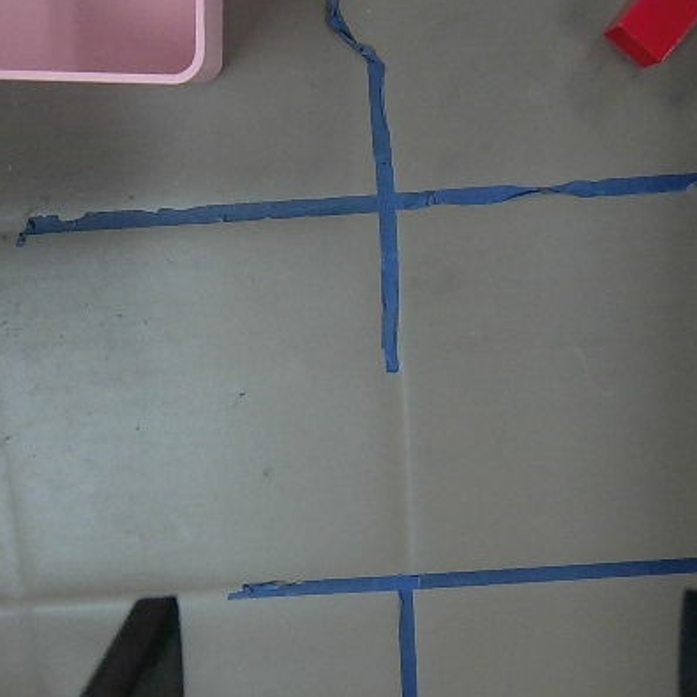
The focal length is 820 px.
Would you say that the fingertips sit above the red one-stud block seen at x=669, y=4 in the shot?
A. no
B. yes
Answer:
A. no
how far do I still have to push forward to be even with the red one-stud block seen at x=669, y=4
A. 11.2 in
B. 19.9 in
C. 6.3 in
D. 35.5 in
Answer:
A. 11.2 in
